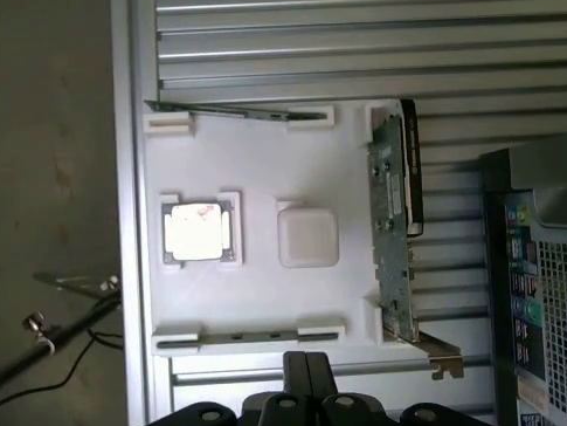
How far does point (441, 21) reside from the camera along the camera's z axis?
0.377 metres

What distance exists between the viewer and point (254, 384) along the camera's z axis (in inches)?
14.76

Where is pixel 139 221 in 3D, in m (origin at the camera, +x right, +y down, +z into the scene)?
(-0.117, 0.007, 0.372)

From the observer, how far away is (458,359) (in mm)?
253

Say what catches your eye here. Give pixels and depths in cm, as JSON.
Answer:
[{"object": "square silver processor chip", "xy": [198, 231], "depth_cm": 34.8}, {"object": "white holder tray", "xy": [262, 171], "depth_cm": 36.3}, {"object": "green expansion card", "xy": [396, 222], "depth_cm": 30.5}, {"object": "ram stick", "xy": [249, 337], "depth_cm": 35.3}]

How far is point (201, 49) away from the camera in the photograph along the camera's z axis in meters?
0.371

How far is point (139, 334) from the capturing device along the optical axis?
14.58 inches

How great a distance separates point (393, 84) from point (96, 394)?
118.5cm

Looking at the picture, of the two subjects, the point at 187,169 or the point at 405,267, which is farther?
the point at 187,169

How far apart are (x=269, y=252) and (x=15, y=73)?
1187 millimetres

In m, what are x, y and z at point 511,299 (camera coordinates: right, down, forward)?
(0.175, 0.066, 0.359)

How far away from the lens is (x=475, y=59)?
379 millimetres

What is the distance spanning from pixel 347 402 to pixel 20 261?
1.321m

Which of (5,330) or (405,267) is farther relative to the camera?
(5,330)

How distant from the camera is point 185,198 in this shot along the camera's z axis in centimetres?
36.0

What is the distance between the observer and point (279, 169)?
36.3cm

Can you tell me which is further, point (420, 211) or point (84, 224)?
point (84, 224)

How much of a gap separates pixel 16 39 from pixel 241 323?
1.234m
